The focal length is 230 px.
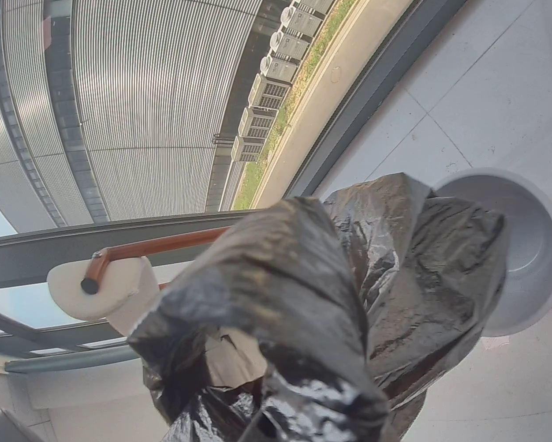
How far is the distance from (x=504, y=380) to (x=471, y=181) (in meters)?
0.511

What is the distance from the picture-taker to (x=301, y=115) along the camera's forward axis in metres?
0.709

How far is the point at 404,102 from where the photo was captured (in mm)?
519

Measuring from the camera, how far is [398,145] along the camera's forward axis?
0.553 meters

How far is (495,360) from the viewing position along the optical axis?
0.317 metres

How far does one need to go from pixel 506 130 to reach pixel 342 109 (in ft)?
1.565

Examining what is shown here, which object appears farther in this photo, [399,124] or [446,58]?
[399,124]

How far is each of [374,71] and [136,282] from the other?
737 mm

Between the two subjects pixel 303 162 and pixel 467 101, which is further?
pixel 303 162

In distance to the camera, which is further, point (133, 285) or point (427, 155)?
point (427, 155)

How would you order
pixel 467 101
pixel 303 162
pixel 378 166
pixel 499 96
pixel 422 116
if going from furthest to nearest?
pixel 303 162, pixel 378 166, pixel 422 116, pixel 467 101, pixel 499 96

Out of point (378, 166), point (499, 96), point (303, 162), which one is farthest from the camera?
point (303, 162)

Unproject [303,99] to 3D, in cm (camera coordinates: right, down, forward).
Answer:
(7.5, -38.1, 67.1)

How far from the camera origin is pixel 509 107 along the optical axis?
284mm

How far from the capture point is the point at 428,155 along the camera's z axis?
475mm

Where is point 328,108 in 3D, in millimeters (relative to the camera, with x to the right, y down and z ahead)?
(161, -374, 702)

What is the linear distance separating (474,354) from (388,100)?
0.730 meters

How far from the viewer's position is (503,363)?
0.299m

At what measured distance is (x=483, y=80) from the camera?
0.323m

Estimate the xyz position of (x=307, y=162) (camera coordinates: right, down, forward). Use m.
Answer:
(0.117, -0.223, 0.855)

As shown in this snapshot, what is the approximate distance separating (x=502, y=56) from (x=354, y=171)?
1.735 ft

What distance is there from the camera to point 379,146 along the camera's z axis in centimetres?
61.3

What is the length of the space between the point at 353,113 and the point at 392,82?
14.6cm
